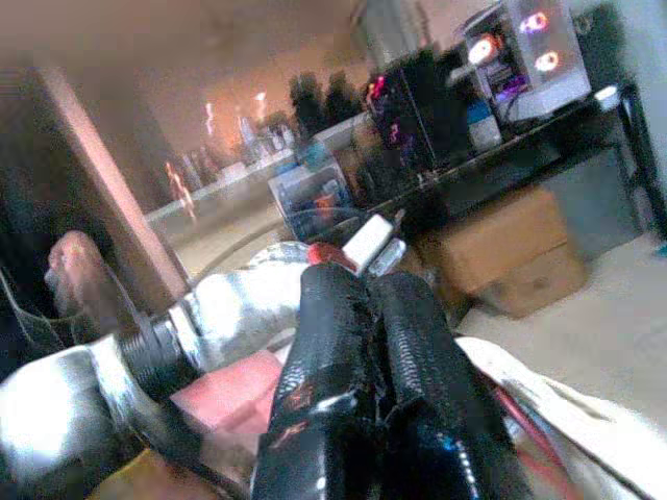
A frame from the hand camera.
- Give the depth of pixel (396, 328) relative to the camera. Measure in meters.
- approx. 0.069 m
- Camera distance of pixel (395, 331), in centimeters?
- approx. 6.8 cm
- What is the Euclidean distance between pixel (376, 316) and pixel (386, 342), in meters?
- approx. 0.007 m
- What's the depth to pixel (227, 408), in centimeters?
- approx. 95.9 cm
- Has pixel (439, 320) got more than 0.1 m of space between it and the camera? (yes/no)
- no
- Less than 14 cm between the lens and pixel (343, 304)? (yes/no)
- yes
